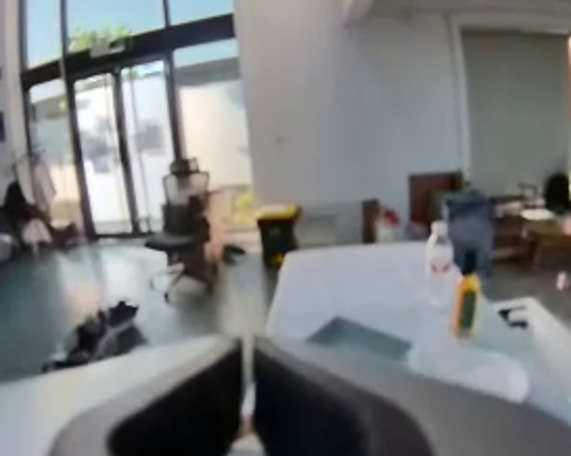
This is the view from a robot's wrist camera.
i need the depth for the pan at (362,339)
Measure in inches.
21.7 in
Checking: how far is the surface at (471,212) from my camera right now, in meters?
2.817 m
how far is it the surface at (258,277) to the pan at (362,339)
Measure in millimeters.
2416 mm
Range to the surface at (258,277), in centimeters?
292.1 cm
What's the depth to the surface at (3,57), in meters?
3.244 m
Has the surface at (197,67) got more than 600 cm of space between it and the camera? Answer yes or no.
no
